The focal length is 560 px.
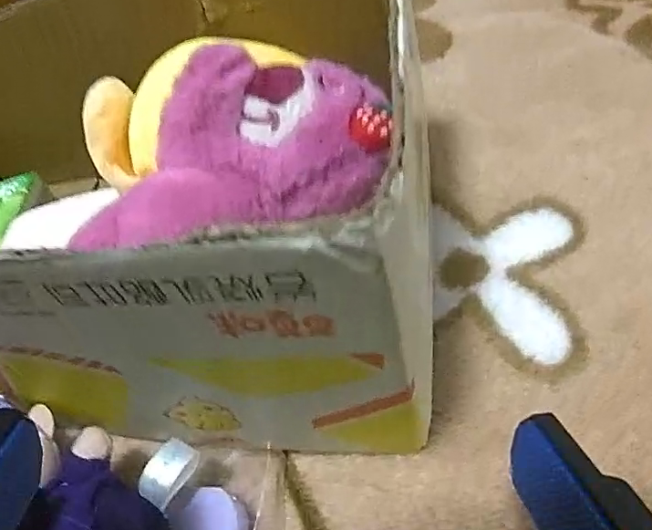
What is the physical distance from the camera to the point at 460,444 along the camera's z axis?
6.55 inches

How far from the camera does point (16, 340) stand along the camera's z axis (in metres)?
0.130

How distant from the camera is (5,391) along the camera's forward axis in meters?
0.168

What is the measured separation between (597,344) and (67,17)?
0.241 m

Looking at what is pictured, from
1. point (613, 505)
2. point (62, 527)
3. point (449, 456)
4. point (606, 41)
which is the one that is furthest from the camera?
point (606, 41)

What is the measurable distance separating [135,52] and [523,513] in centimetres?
22.6

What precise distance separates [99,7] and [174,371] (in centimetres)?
15.8

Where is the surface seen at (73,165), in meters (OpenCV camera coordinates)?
(-0.133, -0.053, 0.275)

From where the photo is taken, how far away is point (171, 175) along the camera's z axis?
0.456 feet

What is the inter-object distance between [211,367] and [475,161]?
0.515ft

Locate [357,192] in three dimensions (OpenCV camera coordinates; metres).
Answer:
(0.008, -0.019, 0.146)

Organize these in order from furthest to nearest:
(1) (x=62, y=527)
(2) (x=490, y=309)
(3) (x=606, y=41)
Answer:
(3) (x=606, y=41), (2) (x=490, y=309), (1) (x=62, y=527)

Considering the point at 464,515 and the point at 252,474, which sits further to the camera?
the point at 252,474

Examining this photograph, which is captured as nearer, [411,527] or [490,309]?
[411,527]

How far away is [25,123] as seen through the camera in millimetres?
251

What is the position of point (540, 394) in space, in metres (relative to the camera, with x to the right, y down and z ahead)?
(0.069, 0.041, 0.169)

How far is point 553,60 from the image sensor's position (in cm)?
26.6

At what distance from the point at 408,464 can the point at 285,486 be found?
0.040 metres

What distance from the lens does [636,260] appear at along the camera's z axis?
185 mm

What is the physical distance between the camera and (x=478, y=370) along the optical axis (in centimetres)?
18.0

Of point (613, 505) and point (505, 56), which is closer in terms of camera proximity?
point (613, 505)

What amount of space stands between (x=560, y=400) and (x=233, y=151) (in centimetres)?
12.5

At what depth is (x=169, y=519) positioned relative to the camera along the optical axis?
0.157 m
